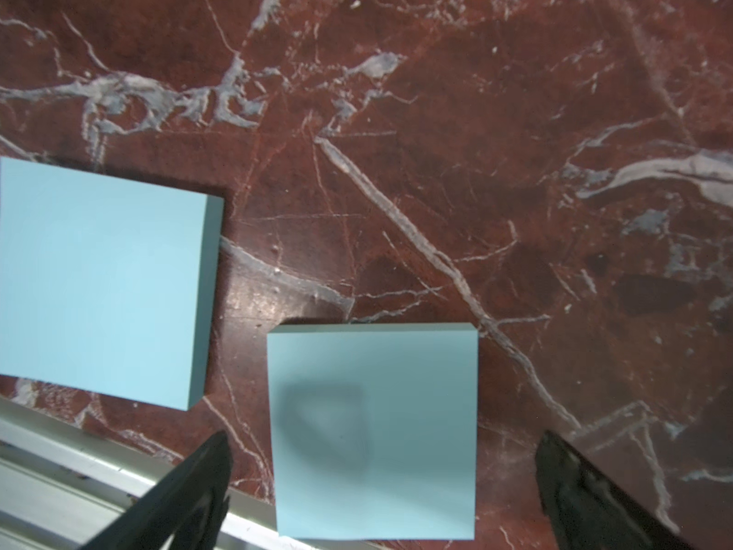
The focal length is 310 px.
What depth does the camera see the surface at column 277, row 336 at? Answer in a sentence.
The depth of the surface at column 277, row 336 is 4.6 inches.
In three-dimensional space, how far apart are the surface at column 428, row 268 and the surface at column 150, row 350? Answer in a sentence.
Between the surface at column 428, row 268 and the surface at column 150, row 350, the distance is 4.3 inches.
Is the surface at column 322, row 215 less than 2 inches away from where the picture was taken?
no
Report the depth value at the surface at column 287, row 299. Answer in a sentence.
The camera is separated from the surface at column 287, row 299 by 4.9 inches.
